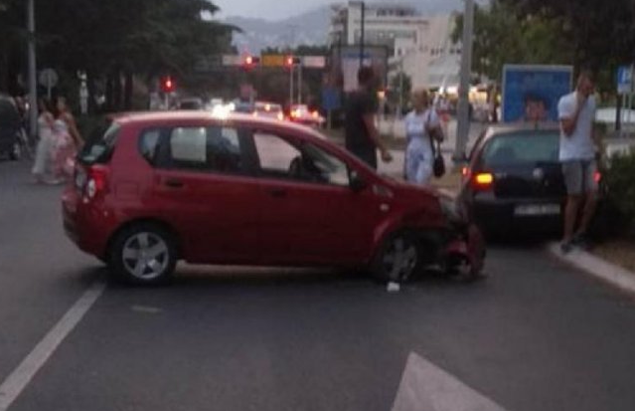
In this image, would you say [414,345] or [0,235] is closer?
[414,345]

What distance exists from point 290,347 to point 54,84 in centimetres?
4501

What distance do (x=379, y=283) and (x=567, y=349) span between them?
3272 millimetres

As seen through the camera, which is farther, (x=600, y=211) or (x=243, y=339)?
(x=600, y=211)

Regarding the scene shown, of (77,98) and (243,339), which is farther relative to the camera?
(77,98)

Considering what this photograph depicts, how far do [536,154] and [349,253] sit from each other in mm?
4530

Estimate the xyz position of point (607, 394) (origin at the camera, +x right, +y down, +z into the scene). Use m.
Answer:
(1.76, 1.14, 8.62)

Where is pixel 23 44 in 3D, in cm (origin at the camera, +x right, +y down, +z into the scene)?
(-988, -541, 4787)

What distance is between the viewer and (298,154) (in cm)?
1296

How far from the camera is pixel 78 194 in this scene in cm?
1292

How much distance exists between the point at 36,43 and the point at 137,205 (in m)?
38.3

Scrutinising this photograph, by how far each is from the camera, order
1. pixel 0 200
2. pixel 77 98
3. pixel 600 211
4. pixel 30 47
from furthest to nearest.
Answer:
1. pixel 77 98
2. pixel 30 47
3. pixel 0 200
4. pixel 600 211

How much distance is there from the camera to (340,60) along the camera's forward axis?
154 feet

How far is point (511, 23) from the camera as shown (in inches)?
2142

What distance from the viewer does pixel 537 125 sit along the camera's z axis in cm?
1736

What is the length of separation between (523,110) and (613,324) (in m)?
17.7

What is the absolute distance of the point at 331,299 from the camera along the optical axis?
12.3 m

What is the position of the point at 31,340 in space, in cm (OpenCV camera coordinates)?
(-203, 96, 1009)

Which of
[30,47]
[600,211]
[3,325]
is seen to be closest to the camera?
[3,325]

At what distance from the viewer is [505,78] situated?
28.8 m

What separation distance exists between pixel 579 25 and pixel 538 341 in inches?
284

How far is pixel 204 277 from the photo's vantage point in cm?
1349

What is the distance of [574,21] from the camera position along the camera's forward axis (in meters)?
16.7
